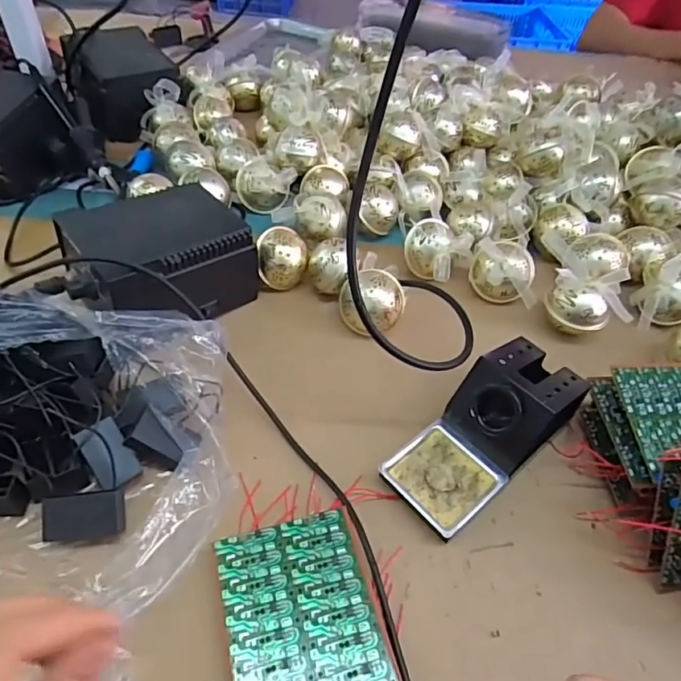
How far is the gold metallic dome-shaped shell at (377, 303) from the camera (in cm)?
49.8
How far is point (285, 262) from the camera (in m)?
0.509
